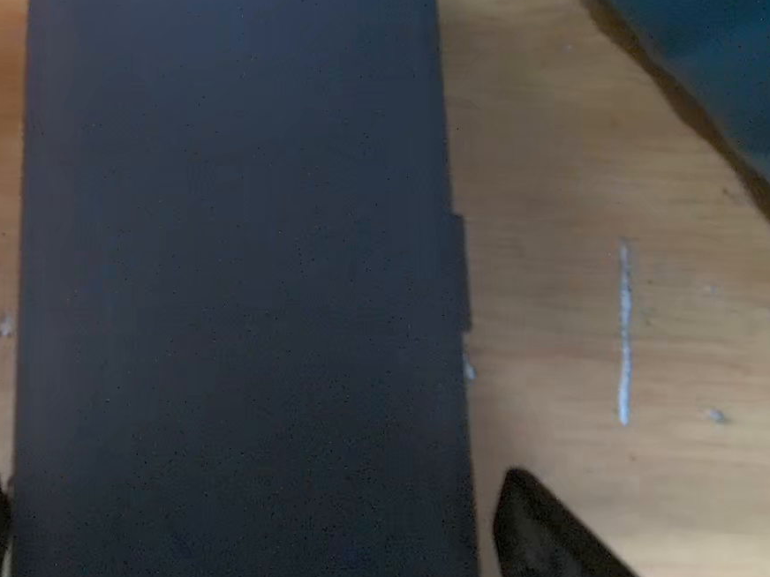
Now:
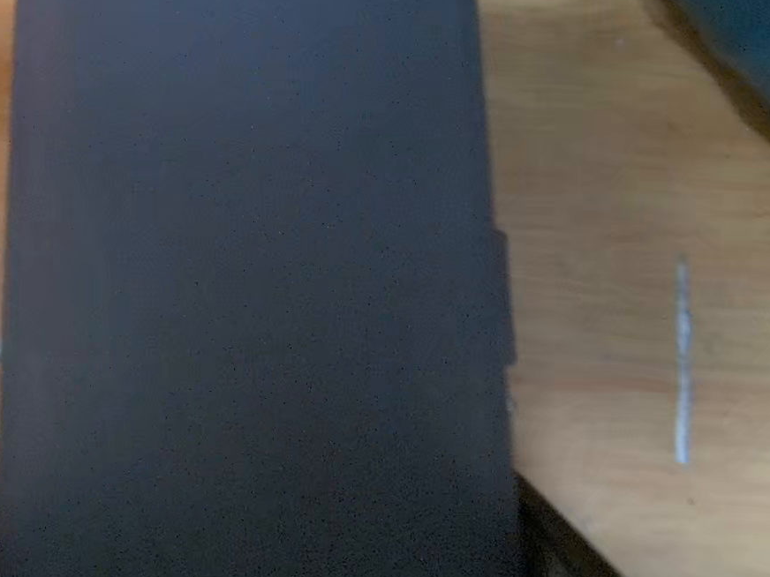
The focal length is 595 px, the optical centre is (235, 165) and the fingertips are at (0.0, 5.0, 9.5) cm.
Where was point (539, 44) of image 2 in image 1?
[496, 50]
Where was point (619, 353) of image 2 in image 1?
[569, 326]
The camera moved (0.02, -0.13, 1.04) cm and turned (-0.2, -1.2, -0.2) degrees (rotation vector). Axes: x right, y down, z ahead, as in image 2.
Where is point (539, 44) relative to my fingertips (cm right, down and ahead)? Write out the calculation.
In image 1: (496, 50)
Lens distortion: small
Without the rotation = (496, 50) rotated by (0.2, 1.2, 0.2) degrees = (512, 48)
Parallax in x = 512 - 539 = -27 px
Pixels from centre = 512 - 235 = 277 px
Depth = (focal length * move right - pixels from centre * move ahead) / parallax = (595 * 0.02 - 277 * 1.04) / (-27) = (11.9 - 288.08) / (-27) = -276.18 / (-27) = 10.2 cm
Right of the camera ~ 5.2 cm
Down from the camera ~ -1.9 cm
From the fingertips = (right, down, depth) - fingertips = (5.2, -1.9, 10.2) - (0.0, 5.0, 9.5) = (5.2, -6.9, 0.7) cm
If I closed now, would that point be between the fingertips? no
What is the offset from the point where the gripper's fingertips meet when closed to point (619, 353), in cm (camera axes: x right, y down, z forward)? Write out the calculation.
In image 1: (569, 326)
Lens distortion: small
Without the rotation = (569, 326) rotated by (0.2, 1.2, 0.2) degrees = (585, 327)
Parallax in x = 585 - 619 = -34 px
Pixels from centre = 585 - 235 = 350 px
Depth = (focal length * move right - pixels from centre * move ahead) / parallax = (595 * 0.02 - 350 * 1.04) / (-34) = (11.9 - 364) / (-34) = -352.1 / (-34) = 10.4 cm
Right of the camera ~ 6.7 cm
Down from the camera ~ 3.1 cm
From the fingertips = (right, down, depth) - fingertips = (6.7, 3.1, 10.4) - (0.0, 5.0, 9.5) = (6.7, -1.9, 0.9) cm
If I closed now, would that point be between the fingertips? no
